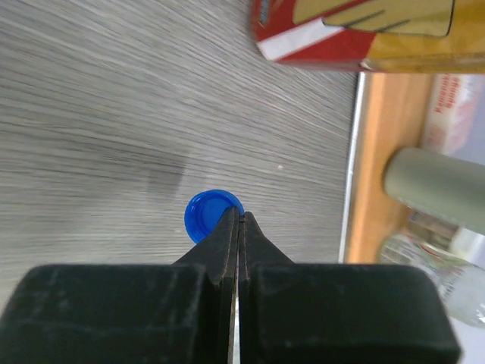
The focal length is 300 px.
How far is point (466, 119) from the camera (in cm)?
33.5
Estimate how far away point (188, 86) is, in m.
0.16
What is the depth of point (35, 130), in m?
0.13
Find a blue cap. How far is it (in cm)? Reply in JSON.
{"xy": [204, 211], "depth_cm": 15.0}
